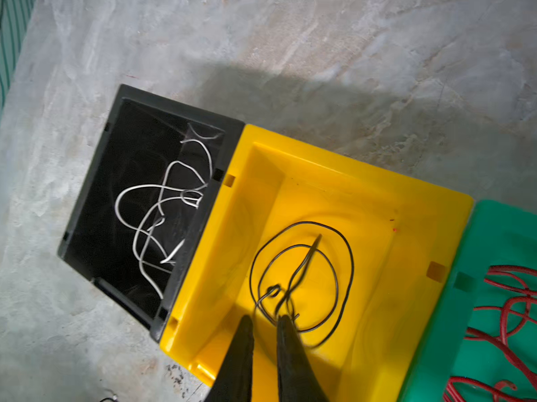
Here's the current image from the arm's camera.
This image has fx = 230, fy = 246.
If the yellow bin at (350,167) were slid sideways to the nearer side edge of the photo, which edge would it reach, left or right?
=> Right.
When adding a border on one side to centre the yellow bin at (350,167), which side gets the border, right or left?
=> Right.
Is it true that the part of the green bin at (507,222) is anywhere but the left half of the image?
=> Yes.
